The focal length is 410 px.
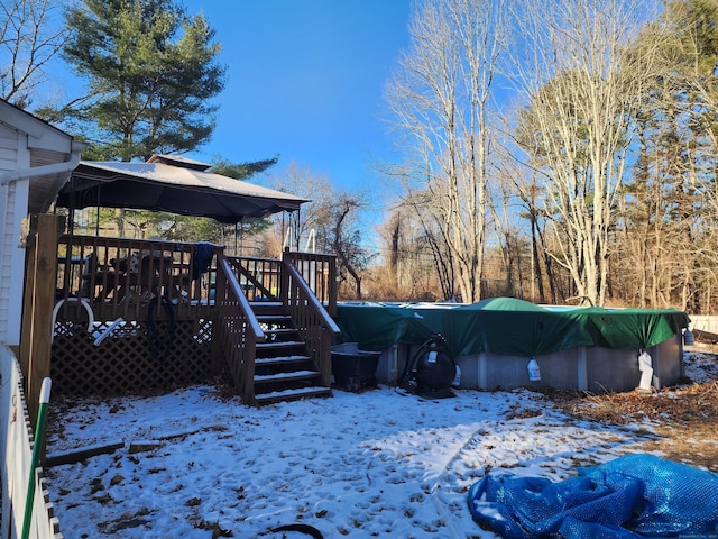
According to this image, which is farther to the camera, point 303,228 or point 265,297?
point 303,228

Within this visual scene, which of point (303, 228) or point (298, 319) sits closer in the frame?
point (298, 319)

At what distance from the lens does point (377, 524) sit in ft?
8.36

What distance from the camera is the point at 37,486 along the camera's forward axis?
1285 millimetres

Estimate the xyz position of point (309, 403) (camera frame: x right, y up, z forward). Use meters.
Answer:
(-0.63, -1.68, 5.19)

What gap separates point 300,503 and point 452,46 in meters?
17.6

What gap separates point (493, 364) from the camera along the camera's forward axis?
21.5 feet

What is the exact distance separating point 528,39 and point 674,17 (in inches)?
185

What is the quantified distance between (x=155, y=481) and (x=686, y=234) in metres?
18.1

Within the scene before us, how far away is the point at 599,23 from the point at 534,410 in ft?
44.8

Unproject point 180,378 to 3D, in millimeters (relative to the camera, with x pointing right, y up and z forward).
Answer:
(-2627, -1606, 6074)

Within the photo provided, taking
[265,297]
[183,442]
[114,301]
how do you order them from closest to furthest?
[183,442] → [114,301] → [265,297]

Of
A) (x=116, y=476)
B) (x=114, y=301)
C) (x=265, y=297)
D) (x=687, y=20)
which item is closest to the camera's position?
(x=116, y=476)

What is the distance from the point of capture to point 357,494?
2.91m

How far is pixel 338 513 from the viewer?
2666 millimetres

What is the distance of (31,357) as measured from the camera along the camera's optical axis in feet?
9.25

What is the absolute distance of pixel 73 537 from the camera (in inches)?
92.2

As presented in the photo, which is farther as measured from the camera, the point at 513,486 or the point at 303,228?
the point at 303,228

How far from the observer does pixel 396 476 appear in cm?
321

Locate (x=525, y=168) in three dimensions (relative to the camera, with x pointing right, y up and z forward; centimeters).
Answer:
(879, 530, 2184)

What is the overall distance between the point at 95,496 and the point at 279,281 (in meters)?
4.55

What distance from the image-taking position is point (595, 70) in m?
13.6

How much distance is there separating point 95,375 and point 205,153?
45.0ft
